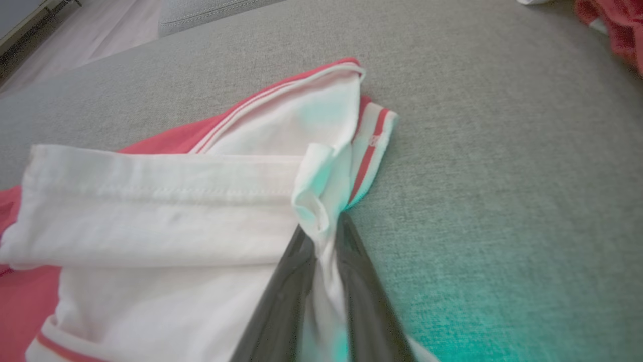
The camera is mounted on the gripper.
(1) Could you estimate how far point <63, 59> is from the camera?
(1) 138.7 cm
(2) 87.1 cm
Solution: (1) 138.7 cm
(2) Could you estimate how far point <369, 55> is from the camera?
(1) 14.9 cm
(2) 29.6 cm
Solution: (1) 14.9 cm
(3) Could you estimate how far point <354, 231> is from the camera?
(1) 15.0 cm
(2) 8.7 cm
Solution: (2) 8.7 cm
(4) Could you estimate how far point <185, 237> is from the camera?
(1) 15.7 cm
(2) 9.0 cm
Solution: (2) 9.0 cm
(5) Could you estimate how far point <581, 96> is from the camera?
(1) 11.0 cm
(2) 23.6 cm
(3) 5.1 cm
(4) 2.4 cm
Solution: (1) 11.0 cm
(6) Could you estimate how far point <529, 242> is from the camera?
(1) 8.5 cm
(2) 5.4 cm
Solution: (1) 8.5 cm
